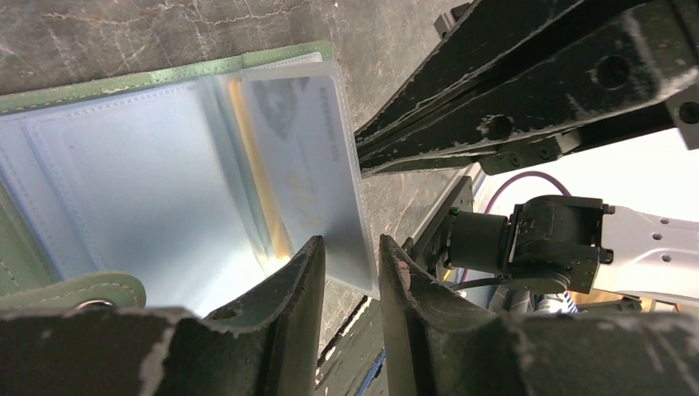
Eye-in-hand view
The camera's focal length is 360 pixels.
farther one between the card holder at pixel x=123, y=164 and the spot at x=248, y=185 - The spot at x=248, y=185.
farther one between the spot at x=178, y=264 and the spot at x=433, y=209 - The spot at x=433, y=209.
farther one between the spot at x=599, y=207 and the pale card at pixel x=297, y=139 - The spot at x=599, y=207.
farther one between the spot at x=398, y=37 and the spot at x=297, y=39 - The spot at x=398, y=37.
